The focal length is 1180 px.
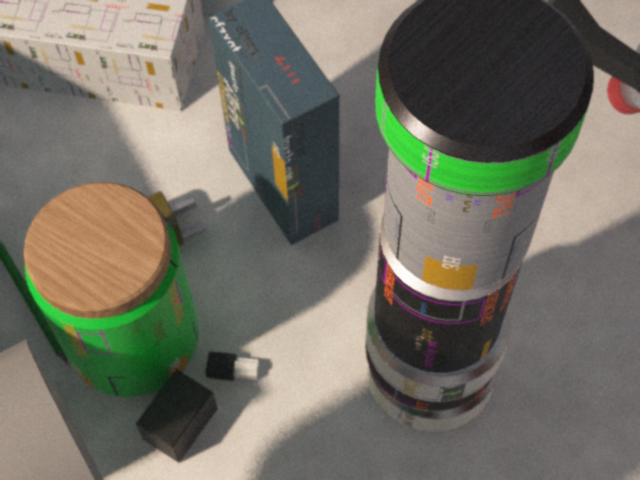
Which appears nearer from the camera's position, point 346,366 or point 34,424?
point 34,424

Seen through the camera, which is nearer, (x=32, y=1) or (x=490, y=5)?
(x=490, y=5)

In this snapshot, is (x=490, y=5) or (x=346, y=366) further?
(x=346, y=366)

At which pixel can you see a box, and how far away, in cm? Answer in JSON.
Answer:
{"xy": [278, 116], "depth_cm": 69.1}

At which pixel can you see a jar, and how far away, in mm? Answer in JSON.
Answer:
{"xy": [112, 287], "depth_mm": 662}

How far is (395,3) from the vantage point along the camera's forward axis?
0.925 metres

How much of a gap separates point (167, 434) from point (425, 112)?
1.163 feet

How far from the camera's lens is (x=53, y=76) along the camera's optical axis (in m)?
0.870

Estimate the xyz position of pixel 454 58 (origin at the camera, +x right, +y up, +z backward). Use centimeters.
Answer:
(5.3, 7.1, -46.4)

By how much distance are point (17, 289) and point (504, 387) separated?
1.112 ft

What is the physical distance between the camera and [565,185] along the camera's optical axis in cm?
85.0

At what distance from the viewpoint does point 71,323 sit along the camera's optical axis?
0.673 meters

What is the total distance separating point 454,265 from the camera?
549 mm

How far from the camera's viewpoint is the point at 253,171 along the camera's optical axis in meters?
0.824

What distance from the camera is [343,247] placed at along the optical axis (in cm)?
83.0

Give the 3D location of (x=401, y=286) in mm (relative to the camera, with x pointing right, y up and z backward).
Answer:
(41, -23, -592)

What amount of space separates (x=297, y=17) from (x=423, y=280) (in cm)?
40.2

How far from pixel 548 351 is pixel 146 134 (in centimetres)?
33.0

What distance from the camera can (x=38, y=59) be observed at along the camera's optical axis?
0.853 metres
